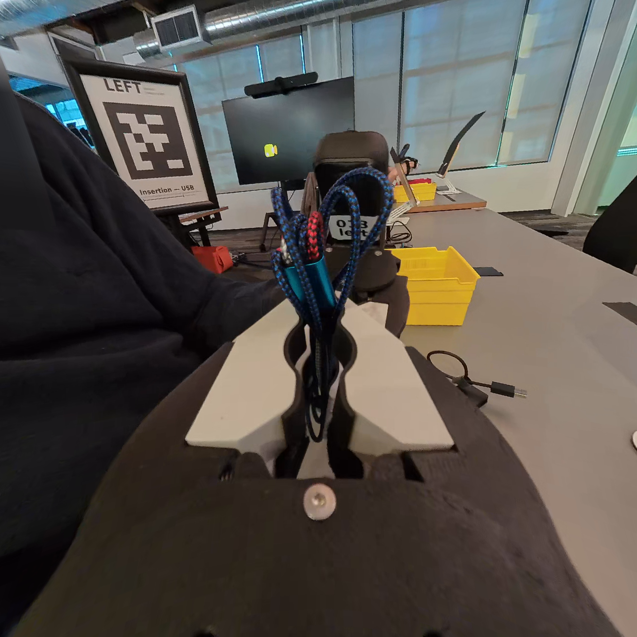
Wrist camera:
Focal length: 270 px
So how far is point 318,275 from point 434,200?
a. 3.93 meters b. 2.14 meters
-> b
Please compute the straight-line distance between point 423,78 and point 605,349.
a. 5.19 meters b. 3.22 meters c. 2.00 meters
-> a
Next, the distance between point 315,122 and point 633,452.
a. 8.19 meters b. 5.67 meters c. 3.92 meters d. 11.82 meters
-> c
